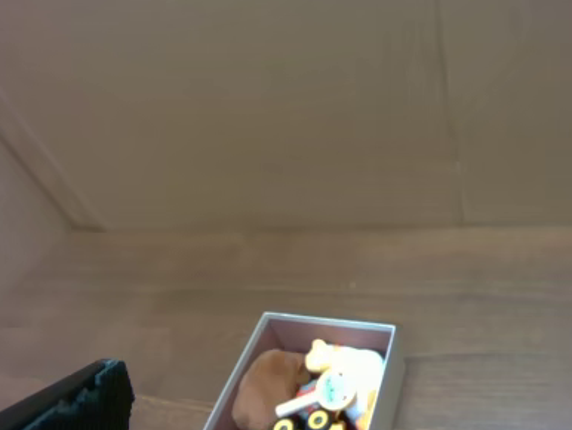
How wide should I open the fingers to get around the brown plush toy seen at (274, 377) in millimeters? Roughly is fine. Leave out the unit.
58
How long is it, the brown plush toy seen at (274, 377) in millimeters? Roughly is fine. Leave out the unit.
111
